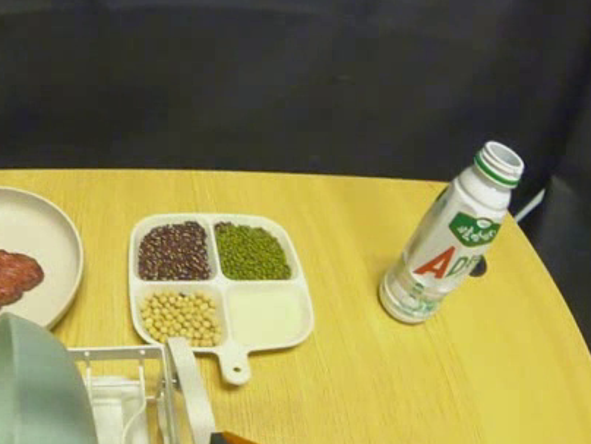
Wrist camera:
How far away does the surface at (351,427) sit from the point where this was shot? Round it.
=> Estimated at 35cm.
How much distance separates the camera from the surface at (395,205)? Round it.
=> Depth: 61cm.
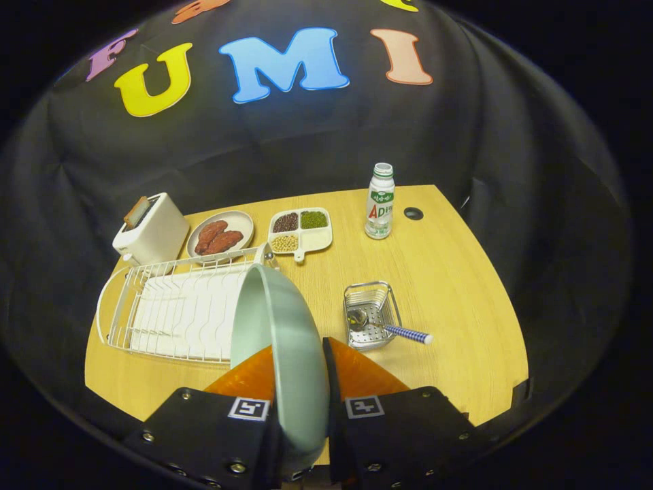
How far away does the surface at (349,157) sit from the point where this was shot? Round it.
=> Estimated at 69cm.
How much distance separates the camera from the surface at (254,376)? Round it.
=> Depth: 8cm.
